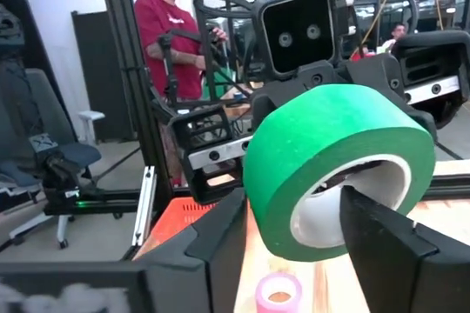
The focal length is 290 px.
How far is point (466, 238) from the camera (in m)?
0.460
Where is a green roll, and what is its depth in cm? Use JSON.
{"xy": [339, 129], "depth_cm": 8.2}
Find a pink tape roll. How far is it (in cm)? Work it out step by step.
Position in the image: (280, 283)
Edge pixels: (256, 293), (301, 293)
Size in the image = 301 - 256 = 45 px
Real size ≈ 5.7 cm
Depth = focal length * real size / size in the image = 290 * 5.7 / 45 = 36.7 cm
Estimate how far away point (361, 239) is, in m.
0.086
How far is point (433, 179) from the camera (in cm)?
61.2
